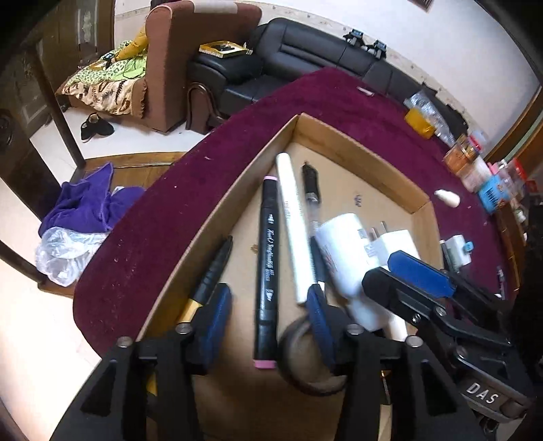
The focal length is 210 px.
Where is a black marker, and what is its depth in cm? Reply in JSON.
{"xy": [268, 258], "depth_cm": 13.5}
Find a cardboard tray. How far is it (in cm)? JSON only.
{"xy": [420, 207], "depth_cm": 22.4}
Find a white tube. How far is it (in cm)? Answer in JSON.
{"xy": [292, 220], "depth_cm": 15.7}
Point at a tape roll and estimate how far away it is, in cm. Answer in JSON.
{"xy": [305, 359], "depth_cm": 11.8}
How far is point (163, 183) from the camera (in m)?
0.158
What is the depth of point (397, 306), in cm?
8.7
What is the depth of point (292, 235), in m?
0.150
